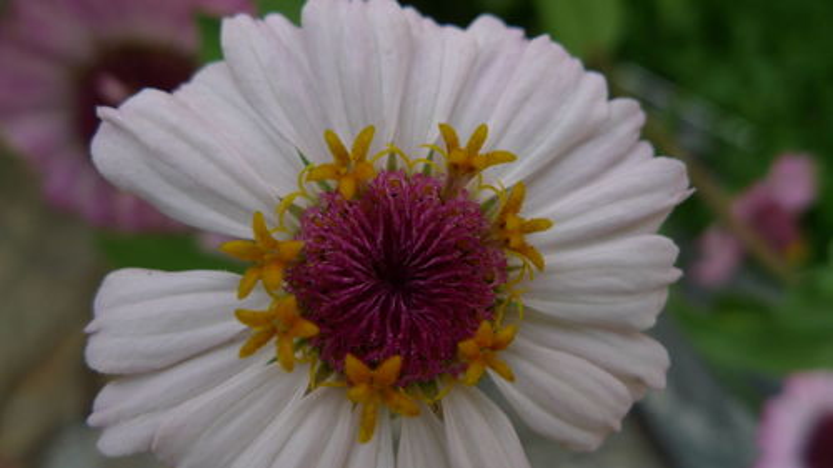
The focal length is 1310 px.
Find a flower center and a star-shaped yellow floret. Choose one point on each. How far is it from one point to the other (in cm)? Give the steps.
Flower center: at (392, 273), depth ≈ 14.6 cm
Star-shaped yellow floret: at (520, 227), depth ≈ 14.0 cm
Offset in the image plane ≈ 1.5 cm
Depth offset = 14.6 − 14.0 = 0.6 cm
Straight-line distance = √(offset in the image plane² + depth offset²) = √(1.5² + 0.6²) = 1.6 cm
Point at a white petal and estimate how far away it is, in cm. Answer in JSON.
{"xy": [195, 154], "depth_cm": 13.8}
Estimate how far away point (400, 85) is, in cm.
14.3
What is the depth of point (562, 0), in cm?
21.4
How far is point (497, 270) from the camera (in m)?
0.145
